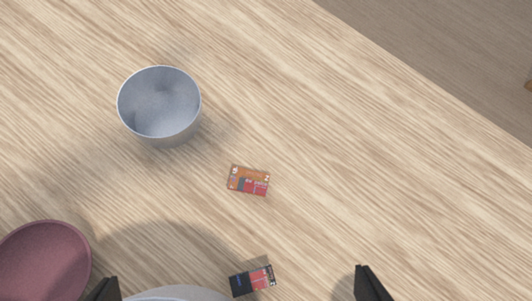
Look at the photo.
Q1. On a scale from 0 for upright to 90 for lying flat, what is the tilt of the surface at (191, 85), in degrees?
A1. 4°.

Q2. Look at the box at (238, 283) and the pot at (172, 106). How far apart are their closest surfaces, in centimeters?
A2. 18.7 centimetres.

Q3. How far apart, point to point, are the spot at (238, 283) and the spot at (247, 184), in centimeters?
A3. 12.7 centimetres.

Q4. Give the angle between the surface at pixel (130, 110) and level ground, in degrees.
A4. 81°.

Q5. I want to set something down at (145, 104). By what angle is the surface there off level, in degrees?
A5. 1°.

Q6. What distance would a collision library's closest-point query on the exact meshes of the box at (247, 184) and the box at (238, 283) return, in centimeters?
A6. 8.8 centimetres.

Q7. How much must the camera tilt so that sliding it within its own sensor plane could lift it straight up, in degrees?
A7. 70°.

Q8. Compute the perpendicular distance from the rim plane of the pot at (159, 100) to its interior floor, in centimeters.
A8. 5.6 centimetres.

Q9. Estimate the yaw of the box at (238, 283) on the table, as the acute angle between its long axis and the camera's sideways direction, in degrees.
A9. 16°.

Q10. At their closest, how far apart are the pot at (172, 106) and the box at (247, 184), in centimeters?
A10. 7.2 centimetres.

